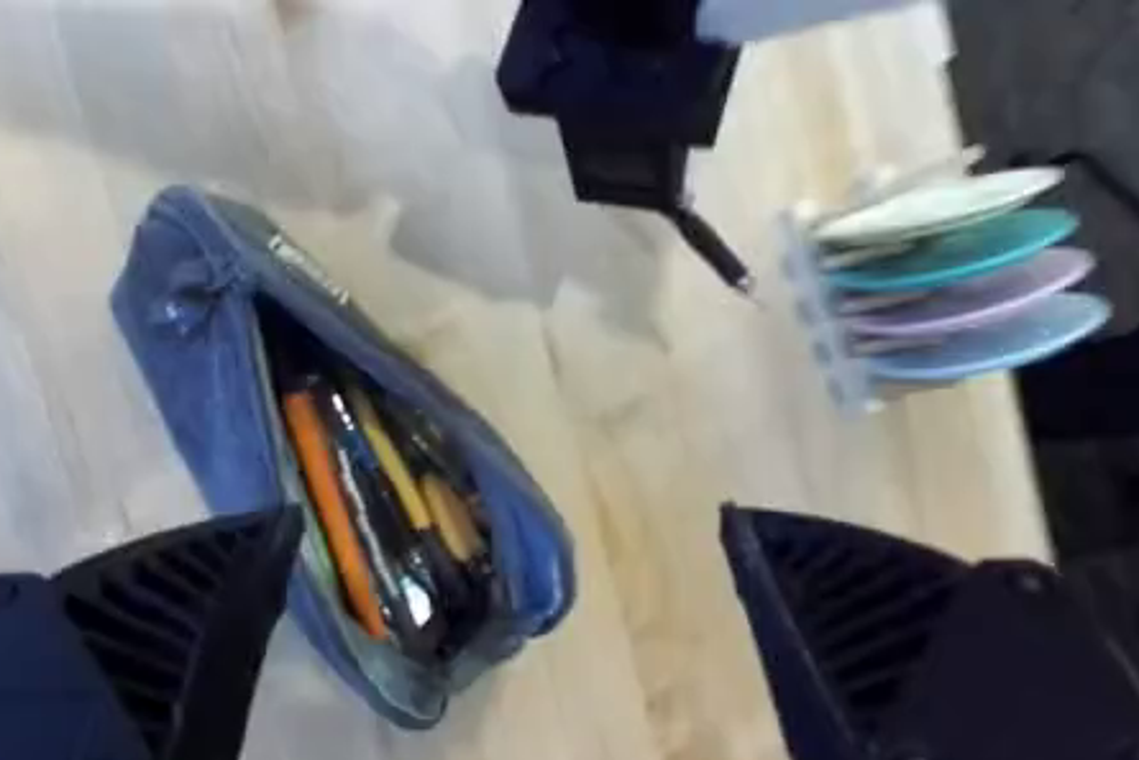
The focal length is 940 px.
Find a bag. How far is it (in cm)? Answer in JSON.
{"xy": [198, 333], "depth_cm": 34.2}
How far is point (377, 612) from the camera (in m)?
0.40
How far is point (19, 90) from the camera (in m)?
0.38
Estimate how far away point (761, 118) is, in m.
0.53
